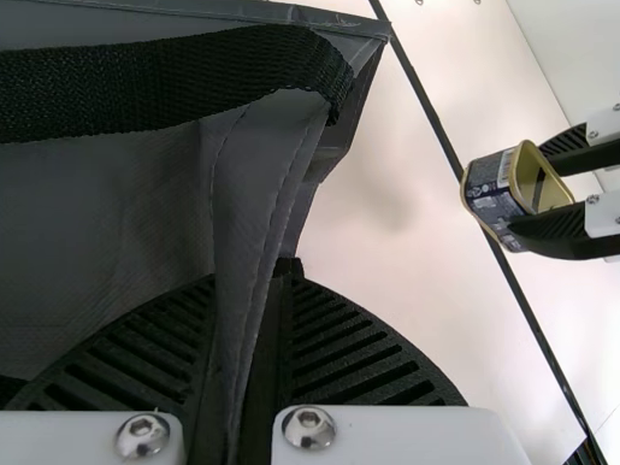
Along the viewing direction, how far away is the point at column 533, row 428 in cm? Leave out the unit.
49.8
Between the point at column 539, row 48 and the point at column 403, row 84, which is nearer the lens?
point at column 403, row 84
how far past the point at column 366, row 11 is the point at column 583, row 187, depth-wise
[cm] Leave out the unit.
13.2
How far back from the lens is the point at column 346, row 282 in cm? Leave out the unit.
43.3
